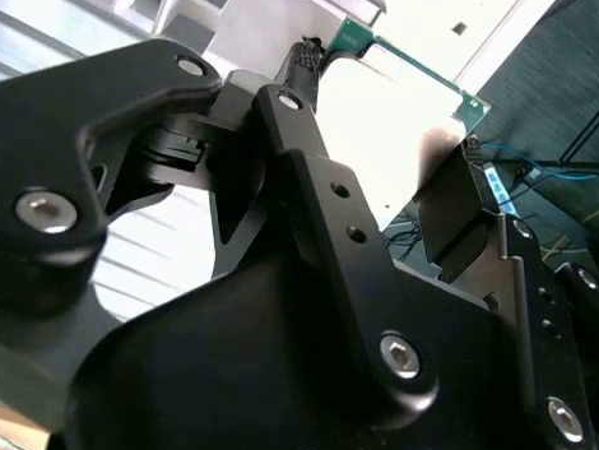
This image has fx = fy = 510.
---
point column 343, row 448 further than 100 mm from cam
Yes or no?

no

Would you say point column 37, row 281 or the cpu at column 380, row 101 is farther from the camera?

cpu at column 380, row 101

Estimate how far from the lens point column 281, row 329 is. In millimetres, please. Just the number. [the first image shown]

74

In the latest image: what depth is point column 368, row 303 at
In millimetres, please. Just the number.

74

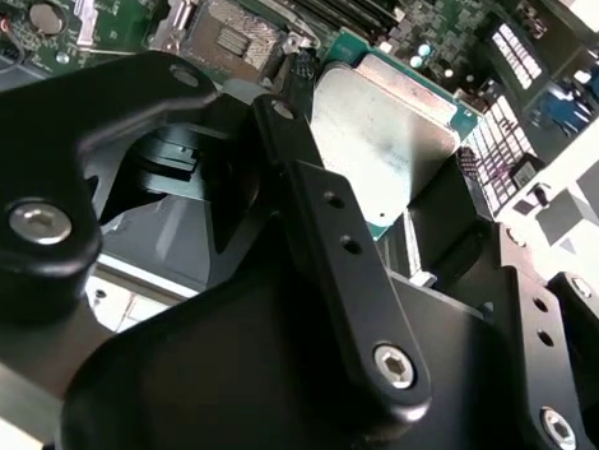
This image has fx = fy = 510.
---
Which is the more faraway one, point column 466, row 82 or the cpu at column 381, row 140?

point column 466, row 82

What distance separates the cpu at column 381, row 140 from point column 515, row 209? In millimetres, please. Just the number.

123

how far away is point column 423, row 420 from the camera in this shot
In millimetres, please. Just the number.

73

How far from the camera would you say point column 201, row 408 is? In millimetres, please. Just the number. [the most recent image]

62

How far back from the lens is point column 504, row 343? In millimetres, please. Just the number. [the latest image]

91

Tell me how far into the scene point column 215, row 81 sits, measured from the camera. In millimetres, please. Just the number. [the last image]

369

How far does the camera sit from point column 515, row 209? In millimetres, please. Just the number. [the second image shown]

240

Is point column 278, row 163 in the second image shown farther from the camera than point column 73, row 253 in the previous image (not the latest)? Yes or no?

yes

